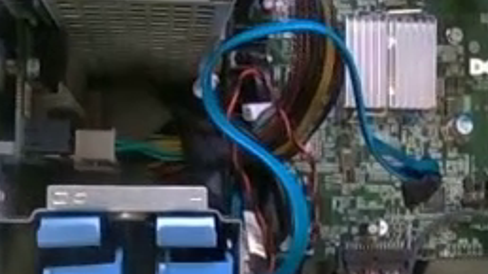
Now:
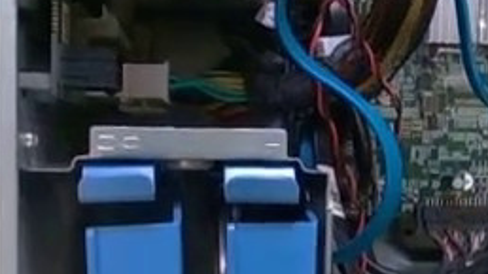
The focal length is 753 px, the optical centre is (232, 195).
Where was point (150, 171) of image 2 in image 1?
[96, 221]
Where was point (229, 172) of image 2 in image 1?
[161, 222]
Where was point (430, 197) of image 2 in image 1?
[349, 241]
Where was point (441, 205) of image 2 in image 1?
[360, 248]
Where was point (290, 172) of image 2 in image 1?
[210, 222]
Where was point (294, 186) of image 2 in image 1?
[212, 233]
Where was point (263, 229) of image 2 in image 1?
[190, 268]
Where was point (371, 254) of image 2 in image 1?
out of view
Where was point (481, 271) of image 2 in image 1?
out of view
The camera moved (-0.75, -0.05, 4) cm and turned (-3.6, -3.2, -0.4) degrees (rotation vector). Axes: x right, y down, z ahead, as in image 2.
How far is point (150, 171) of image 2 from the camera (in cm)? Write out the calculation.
Same point in image 1: (96, 221)
Lens distortion: small
With the camera's turn undone = (96, 221) rotated by (3.6, 3.2, 0.4) degrees = (139, 173)
Shift in x = 139 - 150 = -11 px
Pixels from centre = 139 - 232 = -93 px
Depth = (focal length * move right - pixels from centre * move ahead) / shift = (753 * (-0.75) - (-93) * 4) / (-11) = (-564.75 - (-372)) / (-11) = -192.75 / (-11) = 17.5 cm
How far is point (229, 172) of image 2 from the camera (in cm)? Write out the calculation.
Same point in image 1: (161, 222)
Lens distortion: small
With the camera's turn undone = (161, 222) rotated by (3.6, 3.2, 0.4) degrees = (203, 174)
Shift in x = 203 - 229 = -26 px
Pixels from centre = 203 - 232 = -29 px
Depth = (focal length * move right - pixels from centre * move ahead) / shift = (753 * (-0.75) - (-29) * 4) / (-26) = (-564.75 - (-116)) / (-26) = -448.75 / (-26) = 17.3 cm
